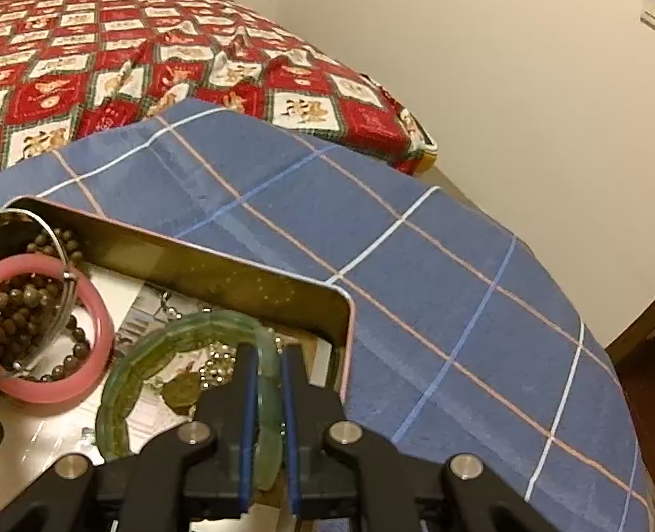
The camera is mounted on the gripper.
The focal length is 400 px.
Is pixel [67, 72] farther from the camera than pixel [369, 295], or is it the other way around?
Pixel [67, 72]
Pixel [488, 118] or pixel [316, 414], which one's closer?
Pixel [316, 414]
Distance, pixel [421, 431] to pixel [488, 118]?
About 131.9 centimeters
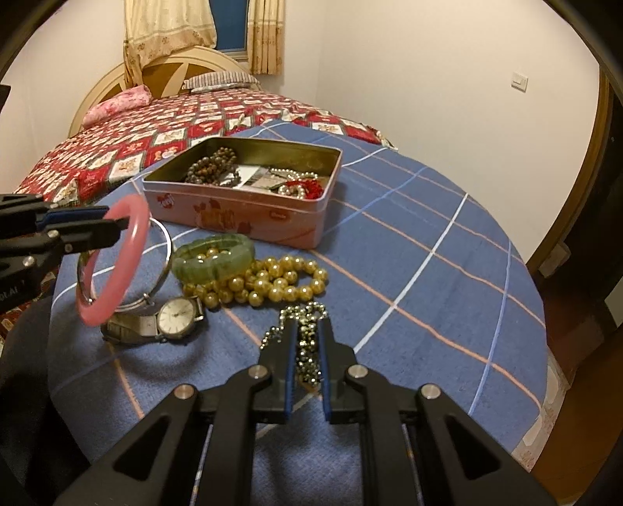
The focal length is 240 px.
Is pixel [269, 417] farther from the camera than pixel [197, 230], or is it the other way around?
Pixel [197, 230]
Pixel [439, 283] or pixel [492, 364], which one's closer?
Pixel [492, 364]
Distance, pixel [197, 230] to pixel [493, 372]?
About 29.2 centimeters
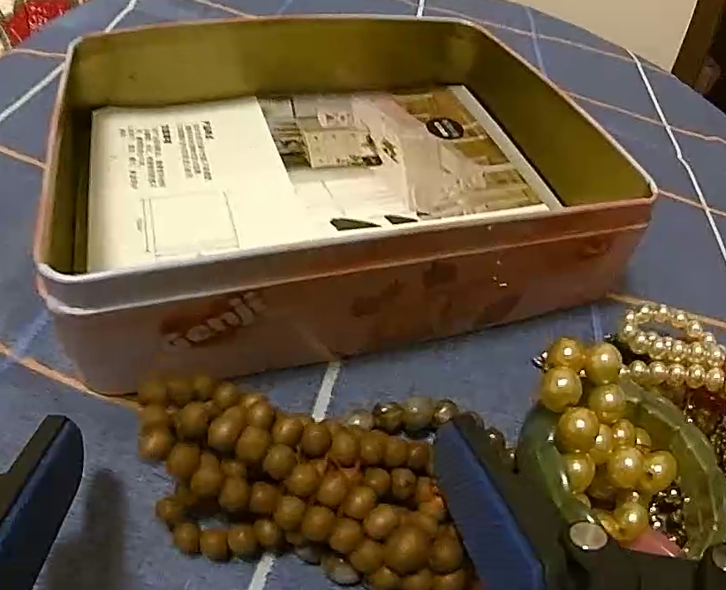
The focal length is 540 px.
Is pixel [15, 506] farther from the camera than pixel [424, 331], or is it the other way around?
Pixel [424, 331]
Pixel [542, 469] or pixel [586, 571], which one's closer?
Pixel [586, 571]
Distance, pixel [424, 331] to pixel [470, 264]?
About 2.8 centimeters
